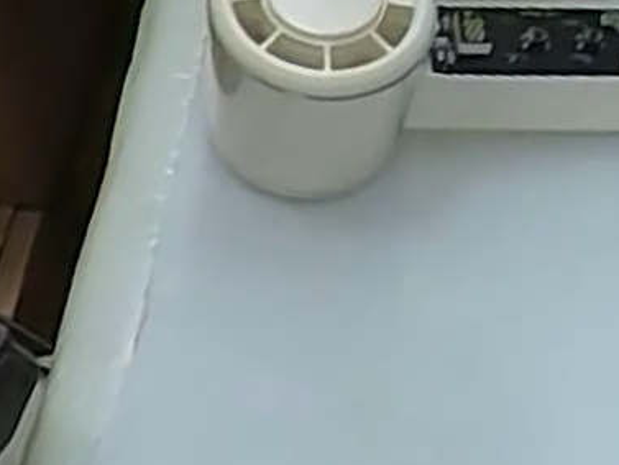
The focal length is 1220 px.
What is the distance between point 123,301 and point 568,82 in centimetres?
13.2

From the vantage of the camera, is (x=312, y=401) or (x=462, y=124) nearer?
(x=312, y=401)

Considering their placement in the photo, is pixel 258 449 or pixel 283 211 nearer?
pixel 258 449

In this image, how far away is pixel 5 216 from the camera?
0.743 m

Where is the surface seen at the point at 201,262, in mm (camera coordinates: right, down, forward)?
(-29, 8, 332)

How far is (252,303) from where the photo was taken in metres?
0.321

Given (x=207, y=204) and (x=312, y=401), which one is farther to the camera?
(x=207, y=204)

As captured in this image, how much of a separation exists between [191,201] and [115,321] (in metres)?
0.042

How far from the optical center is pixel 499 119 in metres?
0.341

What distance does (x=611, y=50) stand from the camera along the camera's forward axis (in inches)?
12.84

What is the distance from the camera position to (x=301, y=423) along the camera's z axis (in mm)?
302

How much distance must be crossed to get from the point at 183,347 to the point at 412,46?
0.096 meters

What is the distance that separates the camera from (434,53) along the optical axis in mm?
319

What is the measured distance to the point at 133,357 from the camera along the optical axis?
314 mm

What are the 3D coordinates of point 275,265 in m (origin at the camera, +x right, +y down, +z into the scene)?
(-0.009, 0.009, 0.328)

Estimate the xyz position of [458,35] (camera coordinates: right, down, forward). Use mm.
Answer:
(39, -52, 322)

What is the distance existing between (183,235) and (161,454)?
2.58 inches

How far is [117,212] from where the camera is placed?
1.131 feet

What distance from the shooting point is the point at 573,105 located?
33.6 centimetres

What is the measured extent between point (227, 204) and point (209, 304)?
0.109 ft

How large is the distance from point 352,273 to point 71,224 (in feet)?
1.602
